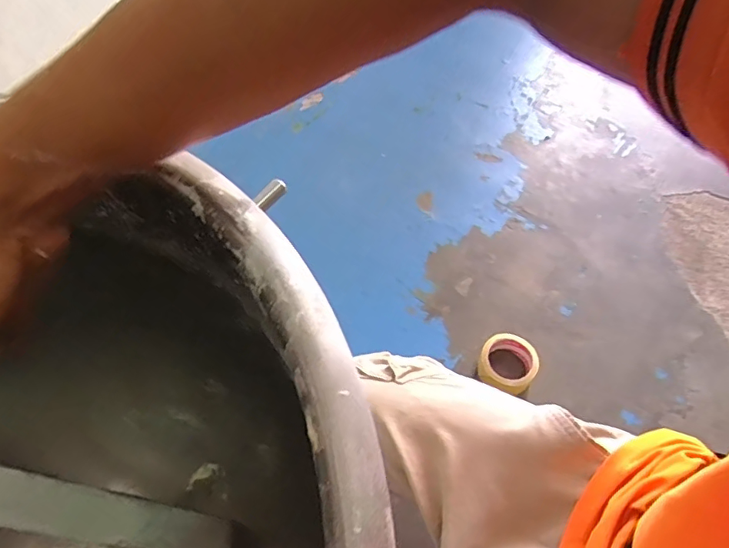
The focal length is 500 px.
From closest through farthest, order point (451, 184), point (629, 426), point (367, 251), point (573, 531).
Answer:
1. point (573, 531)
2. point (629, 426)
3. point (367, 251)
4. point (451, 184)

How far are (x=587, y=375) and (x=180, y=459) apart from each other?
716mm

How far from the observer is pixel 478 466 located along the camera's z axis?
0.527 metres

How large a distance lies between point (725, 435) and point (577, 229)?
49.8cm

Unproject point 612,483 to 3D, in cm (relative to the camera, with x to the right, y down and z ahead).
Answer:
(24.0, 20.3, 48.8)

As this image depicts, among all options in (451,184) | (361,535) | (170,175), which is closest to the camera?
(361,535)

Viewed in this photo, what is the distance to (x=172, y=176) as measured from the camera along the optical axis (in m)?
0.244

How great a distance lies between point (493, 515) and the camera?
0.507 m

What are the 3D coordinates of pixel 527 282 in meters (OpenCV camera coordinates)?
(0.337, 0.017, 1.039)

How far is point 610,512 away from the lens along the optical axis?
1.540 feet

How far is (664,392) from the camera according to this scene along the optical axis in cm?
92.4

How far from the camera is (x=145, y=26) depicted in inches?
7.08

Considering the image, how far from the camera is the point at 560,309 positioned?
1009 mm

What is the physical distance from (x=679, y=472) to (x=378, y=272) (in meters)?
0.643

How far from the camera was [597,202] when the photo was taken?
3.952 ft

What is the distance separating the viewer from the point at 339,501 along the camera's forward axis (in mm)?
167

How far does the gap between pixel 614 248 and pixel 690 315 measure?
206mm

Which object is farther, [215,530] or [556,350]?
[556,350]

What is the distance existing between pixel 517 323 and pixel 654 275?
0.358m

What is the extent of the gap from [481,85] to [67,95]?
115.6cm

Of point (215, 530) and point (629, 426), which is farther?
point (629, 426)

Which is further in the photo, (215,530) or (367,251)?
(367,251)

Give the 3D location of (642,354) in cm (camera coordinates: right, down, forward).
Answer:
(53.6, 15.5, 97.2)
